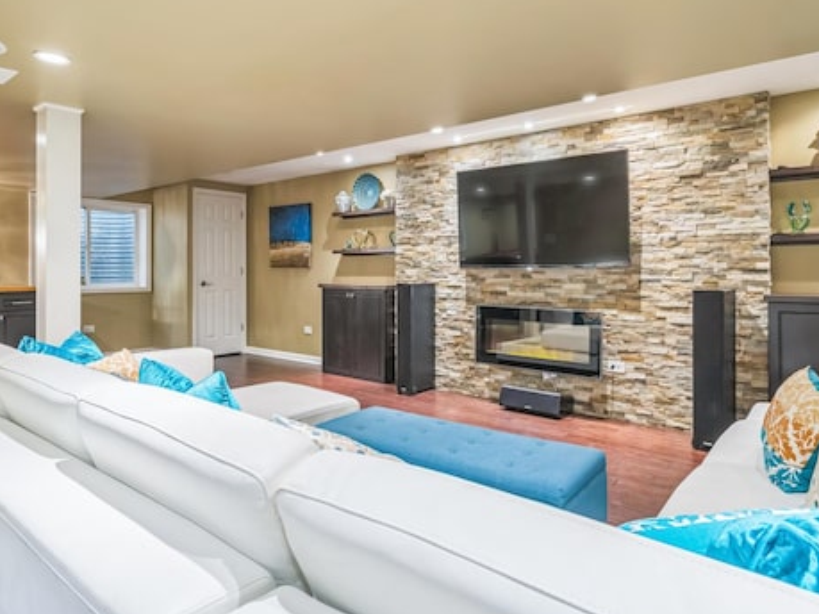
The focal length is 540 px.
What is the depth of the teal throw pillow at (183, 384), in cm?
162.2
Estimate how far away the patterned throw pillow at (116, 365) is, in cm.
202.4
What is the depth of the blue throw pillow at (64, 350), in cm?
228.2
